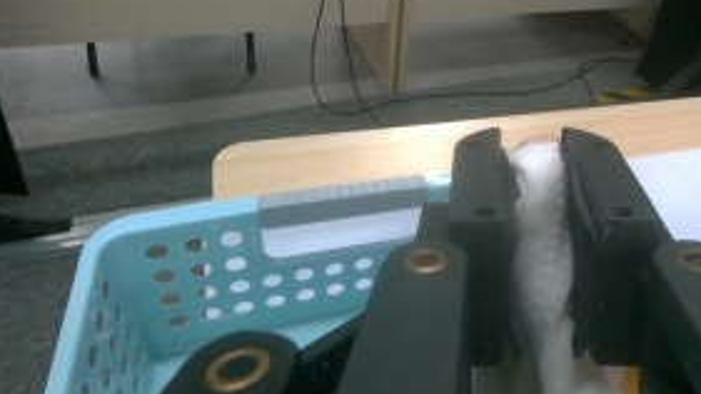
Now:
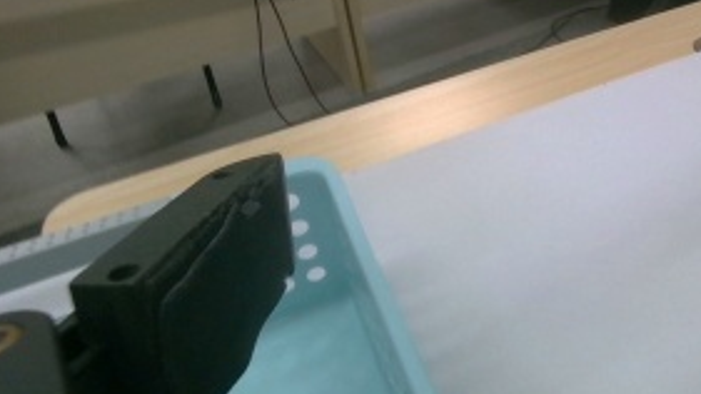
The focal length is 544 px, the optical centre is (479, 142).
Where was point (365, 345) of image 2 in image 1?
hidden
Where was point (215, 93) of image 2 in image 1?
[251, 59]
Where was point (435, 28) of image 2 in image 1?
[469, 44]
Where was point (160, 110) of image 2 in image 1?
[195, 63]
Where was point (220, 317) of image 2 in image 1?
on the gripper
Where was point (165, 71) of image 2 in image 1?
[219, 29]
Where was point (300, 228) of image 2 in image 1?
hidden
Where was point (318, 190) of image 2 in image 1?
hidden
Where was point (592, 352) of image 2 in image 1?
hidden
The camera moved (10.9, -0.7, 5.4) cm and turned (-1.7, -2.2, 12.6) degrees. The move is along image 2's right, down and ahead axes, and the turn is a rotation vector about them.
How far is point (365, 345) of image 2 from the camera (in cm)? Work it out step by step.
In image 1: hidden, so can't triangulate
Estimated depth ≈ 25.2 cm
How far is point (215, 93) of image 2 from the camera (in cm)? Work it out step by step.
In image 1: (251, 59)
Lens distortion: small
With the camera's turn undone = (251, 59) rotated by (1.7, 2.2, -12.6) degrees = (260, 93)
Disparity in x = 260 − 215 = 45 px
Pixels from centre = 260 − 479 = -219 px
Depth = (focal length × move right − pixels from centre × move ahead) ÷ disparity = (544 × 10.9 − (-219) × 5.4) ÷ 45 = (5929.6 − (-1182.6)) ÷ 45 = 7112.2 ÷ 45 = 158.0 cm
